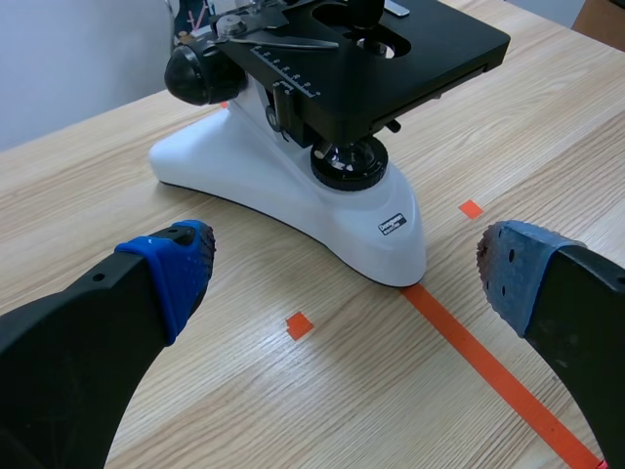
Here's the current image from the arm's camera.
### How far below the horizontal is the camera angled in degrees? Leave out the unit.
53

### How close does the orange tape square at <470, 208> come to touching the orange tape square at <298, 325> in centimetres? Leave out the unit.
19.7

